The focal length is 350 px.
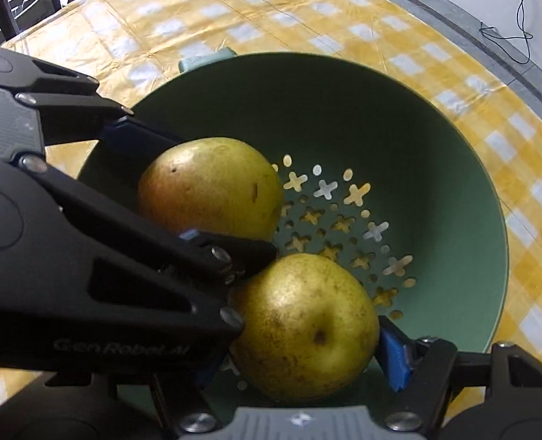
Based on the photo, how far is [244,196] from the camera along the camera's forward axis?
0.465ft

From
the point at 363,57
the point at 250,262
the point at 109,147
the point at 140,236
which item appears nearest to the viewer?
the point at 140,236

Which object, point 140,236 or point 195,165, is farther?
point 195,165

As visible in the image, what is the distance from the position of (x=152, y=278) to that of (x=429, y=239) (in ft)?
0.527

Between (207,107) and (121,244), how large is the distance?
0.421ft

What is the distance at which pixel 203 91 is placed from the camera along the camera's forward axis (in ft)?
0.609

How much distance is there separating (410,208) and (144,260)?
159 millimetres

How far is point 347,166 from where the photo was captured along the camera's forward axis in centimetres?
22.1

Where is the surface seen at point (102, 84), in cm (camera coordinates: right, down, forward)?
(-16.5, -13.2, 29.4)

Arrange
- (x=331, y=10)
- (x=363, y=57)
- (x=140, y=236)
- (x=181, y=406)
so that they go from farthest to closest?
1. (x=331, y=10)
2. (x=363, y=57)
3. (x=140, y=236)
4. (x=181, y=406)

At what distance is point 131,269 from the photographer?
73 millimetres

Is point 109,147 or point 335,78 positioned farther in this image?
point 335,78

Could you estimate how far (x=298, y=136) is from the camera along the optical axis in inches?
8.65

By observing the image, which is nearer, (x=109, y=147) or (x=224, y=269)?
(x=224, y=269)

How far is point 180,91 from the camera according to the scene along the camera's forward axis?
0.585ft

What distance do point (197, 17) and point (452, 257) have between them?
0.358 metres

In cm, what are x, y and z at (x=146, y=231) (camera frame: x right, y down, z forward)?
(-3.3, 0.3, 8.9)

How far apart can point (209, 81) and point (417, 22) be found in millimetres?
329

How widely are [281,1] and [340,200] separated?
0.949 ft

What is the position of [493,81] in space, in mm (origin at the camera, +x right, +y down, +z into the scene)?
(248, -163, 317)

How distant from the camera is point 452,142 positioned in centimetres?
16.3

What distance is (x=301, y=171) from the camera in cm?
23.7

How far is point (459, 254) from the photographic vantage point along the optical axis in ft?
0.523
